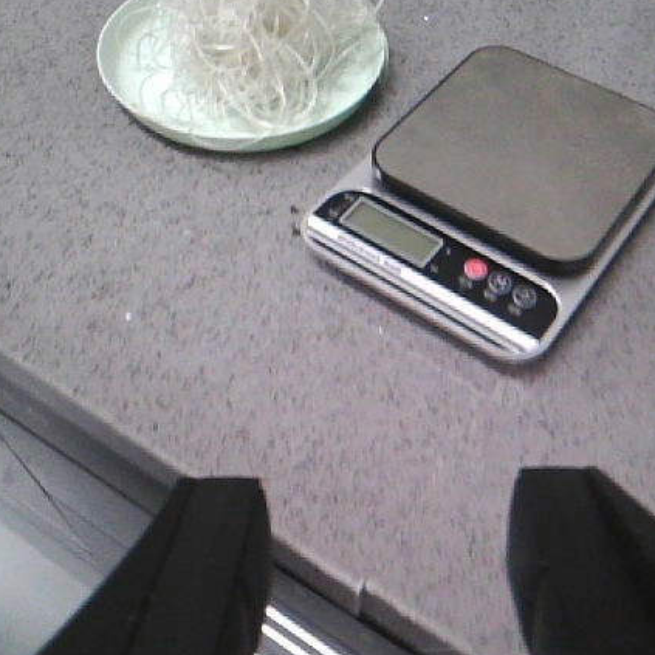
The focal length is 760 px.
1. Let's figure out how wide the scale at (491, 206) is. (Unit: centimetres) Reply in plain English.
The scale at (491, 206) is approximately 14.2 cm in width.
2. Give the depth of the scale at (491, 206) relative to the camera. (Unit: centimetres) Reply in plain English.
The scale at (491, 206) is at a depth of 40.2 cm.
